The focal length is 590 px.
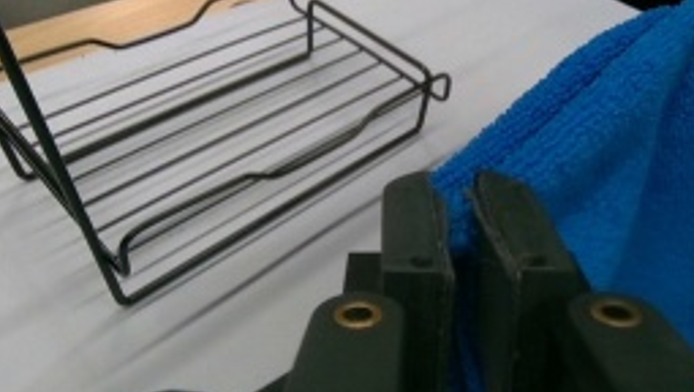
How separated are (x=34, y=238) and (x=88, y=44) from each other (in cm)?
20.7

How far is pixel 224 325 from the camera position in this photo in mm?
268

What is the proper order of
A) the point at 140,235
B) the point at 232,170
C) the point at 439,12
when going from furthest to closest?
the point at 439,12, the point at 232,170, the point at 140,235

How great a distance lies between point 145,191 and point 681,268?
26.0 cm

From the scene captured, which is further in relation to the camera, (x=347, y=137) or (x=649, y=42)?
(x=347, y=137)

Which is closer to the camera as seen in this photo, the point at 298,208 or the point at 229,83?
the point at 298,208

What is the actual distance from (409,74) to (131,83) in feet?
0.606

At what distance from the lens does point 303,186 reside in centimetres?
33.2

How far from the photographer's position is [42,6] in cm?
162.9

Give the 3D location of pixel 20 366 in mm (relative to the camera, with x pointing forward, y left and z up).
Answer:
(253, 133, -70)

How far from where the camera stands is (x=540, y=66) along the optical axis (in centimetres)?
42.8

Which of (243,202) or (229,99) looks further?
(229,99)

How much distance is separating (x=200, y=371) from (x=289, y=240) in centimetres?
7.9

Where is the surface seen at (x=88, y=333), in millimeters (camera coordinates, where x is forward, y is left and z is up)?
(264, 111, -59)

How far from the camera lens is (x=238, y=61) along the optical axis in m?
0.415

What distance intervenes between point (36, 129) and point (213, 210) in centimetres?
12.7

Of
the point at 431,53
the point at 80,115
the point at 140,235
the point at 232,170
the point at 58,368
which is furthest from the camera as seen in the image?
the point at 431,53

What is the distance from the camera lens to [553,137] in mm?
113

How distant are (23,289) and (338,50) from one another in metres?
0.254

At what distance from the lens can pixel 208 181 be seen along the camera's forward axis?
33.2 cm

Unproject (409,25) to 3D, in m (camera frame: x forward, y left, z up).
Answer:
(0.462, -0.050, 0.134)

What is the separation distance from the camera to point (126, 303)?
0.891ft

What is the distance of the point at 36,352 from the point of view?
257mm
